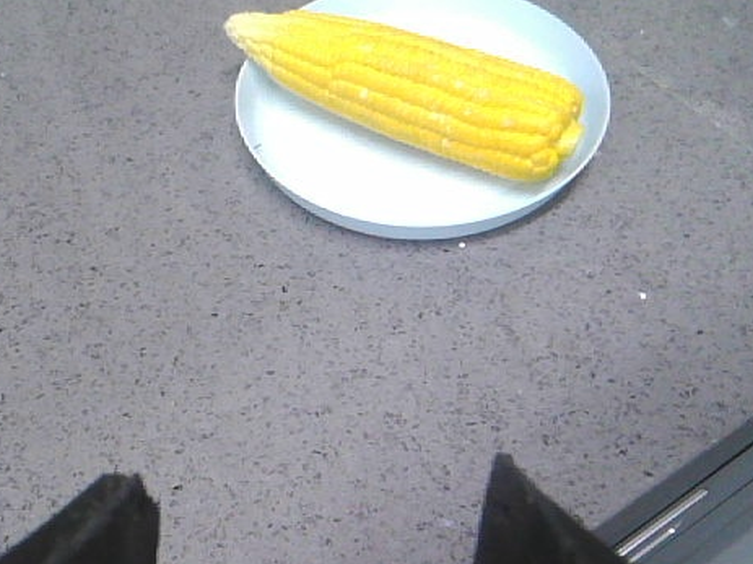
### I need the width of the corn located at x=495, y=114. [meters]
0.047

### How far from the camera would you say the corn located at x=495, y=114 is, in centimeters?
35.2

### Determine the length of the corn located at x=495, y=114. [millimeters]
182

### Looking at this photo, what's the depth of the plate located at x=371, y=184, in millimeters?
384

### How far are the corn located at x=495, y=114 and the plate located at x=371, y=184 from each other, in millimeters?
65

